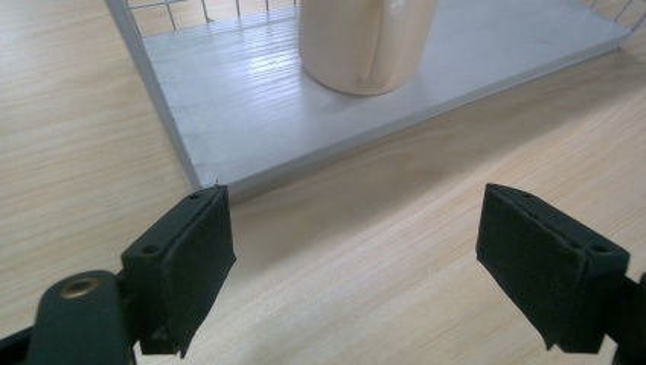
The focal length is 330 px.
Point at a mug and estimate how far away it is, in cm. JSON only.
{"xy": [364, 41], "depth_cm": 17.5}
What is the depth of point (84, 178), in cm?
18.6
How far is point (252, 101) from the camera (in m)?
0.211
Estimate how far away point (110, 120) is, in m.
0.212
